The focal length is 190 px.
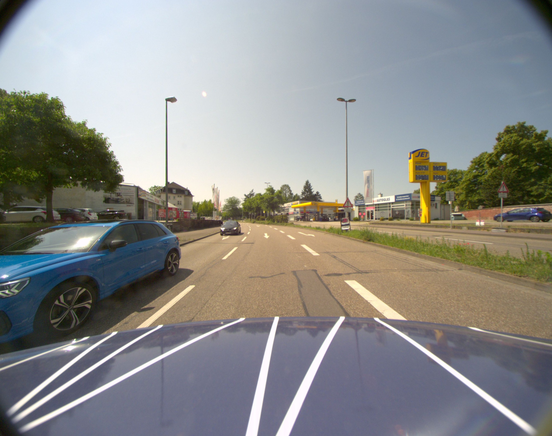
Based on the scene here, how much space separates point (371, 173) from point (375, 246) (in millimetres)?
22534

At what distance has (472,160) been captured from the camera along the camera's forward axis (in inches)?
2004

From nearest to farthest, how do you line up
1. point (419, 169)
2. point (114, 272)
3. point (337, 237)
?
point (114, 272) < point (337, 237) < point (419, 169)

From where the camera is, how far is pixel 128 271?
12.6 ft

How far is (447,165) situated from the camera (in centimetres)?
2078

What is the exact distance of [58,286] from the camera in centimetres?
259

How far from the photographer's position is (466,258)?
5698 millimetres

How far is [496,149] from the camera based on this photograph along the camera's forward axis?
126 ft

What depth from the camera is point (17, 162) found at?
11017 mm

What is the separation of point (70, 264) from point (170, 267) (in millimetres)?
2538

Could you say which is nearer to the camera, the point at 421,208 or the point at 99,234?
the point at 99,234

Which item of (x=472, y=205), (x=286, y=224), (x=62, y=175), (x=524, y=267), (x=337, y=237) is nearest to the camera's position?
(x=524, y=267)

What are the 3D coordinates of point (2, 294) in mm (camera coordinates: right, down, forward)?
(-3092, 835, 2178)

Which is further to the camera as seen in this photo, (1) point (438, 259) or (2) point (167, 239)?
(1) point (438, 259)

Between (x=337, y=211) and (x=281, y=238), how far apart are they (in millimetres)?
47635

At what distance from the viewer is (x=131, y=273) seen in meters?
3.92

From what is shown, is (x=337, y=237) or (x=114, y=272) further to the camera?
(x=337, y=237)

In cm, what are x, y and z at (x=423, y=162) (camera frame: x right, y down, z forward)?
(1542, -605, 2045)

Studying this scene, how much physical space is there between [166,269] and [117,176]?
13849mm

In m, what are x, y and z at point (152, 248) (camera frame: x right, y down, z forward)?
(-3.03, 0.68, 4.70)

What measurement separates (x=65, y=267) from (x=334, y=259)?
23.0ft

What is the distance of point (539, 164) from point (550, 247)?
48.0 meters

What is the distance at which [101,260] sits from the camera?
3374mm
